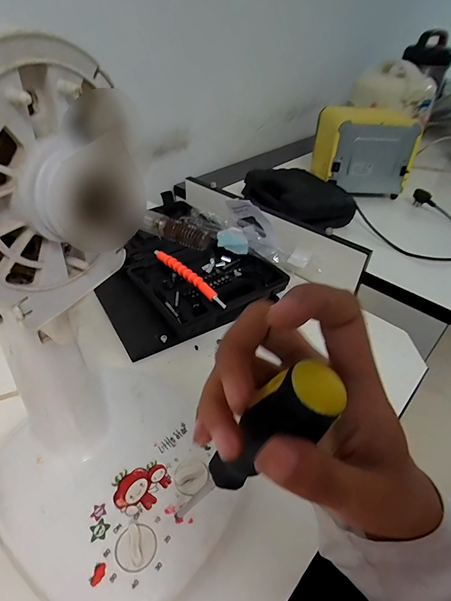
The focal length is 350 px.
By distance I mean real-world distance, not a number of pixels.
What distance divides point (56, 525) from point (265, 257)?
0.452 meters

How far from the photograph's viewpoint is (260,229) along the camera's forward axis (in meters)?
0.629

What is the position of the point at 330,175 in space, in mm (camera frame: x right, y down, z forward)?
(245, -292, 818)

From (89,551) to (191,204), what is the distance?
0.608 metres

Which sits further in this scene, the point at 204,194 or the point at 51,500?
the point at 204,194

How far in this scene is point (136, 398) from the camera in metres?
0.364

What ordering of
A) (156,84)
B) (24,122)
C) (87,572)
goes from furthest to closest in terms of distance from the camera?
1. (156,84)
2. (87,572)
3. (24,122)

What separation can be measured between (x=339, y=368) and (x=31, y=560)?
28.5 centimetres

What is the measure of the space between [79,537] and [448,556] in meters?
0.261

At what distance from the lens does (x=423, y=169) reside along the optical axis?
107.0 centimetres

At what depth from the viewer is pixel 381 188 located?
2.727 ft

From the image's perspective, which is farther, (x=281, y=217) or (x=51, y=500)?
(x=281, y=217)

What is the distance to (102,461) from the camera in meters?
0.318

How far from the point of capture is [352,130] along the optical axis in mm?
751

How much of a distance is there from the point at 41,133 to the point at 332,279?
1.700 feet

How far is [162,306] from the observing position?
49.2 cm

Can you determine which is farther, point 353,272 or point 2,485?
point 353,272

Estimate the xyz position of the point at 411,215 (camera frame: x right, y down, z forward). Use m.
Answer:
(0.448, -0.205, 0.843)

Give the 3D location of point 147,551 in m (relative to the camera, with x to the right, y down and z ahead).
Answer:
(-0.059, 0.192, 0.267)

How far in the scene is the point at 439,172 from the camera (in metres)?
1.071

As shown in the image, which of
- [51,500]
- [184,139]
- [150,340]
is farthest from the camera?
[184,139]

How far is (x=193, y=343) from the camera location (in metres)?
0.486

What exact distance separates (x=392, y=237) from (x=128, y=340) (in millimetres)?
766
